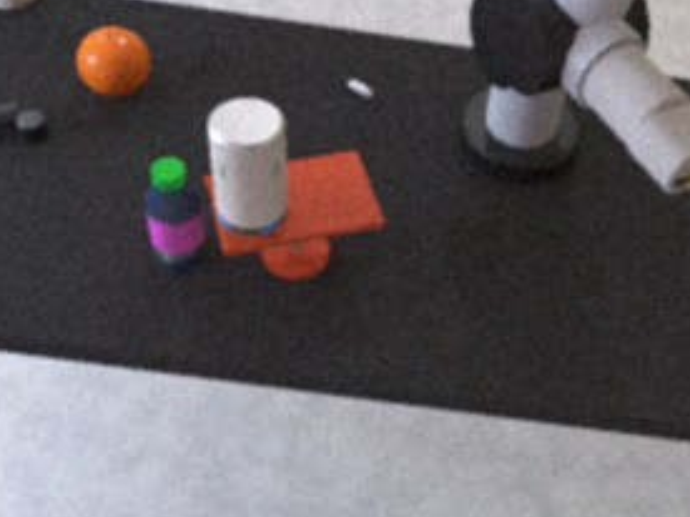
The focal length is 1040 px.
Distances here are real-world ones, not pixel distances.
The spot at (297, 131) lies at a distance from the spot at (244, 101) of about 27.8 cm.
The vector from the bottle located at (174, 217) to the can located at (249, 166) has a length of 12.9 cm.
The depth of the spot at (244, 101) is 95.2 cm.
Of the spot at (186, 149) and the bottle located at (174, 217), the camera is closer to the bottle located at (174, 217).
The estimated depth of the can located at (249, 166) from the camera is 93.4 cm.
The spot at (186, 149) and the spot at (475, 485) are 84.0 cm apart.
